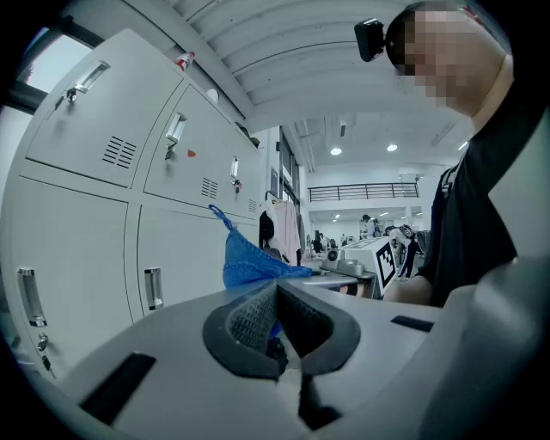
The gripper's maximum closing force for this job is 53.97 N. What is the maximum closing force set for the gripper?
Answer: The maximum closing force is 53.97 N.
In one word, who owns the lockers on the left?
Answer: Unknown
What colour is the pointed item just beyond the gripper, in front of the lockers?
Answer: It is blue.
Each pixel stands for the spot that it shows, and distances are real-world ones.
need distance the spot at pixel (191, 142) to the spot at pixel (265, 308)
No need to be exact.
Answer: 48 centimeters
Is distance camera to the spot at pixel (265, 308) smaller than 4.6 centimeters? Reply YES or NO.
Answer: NO
What distance separates the cloth located at (250, 263) from the spot at pixel (235, 302)? No need to be exact.
Answer: 5 centimeters
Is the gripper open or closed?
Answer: The gripper looks open, with a gap between its jaws.
Which is the more distant of the cloth located at (250, 263) and the spot at pixel (362, 189)?
Answer: the spot at pixel (362, 189)
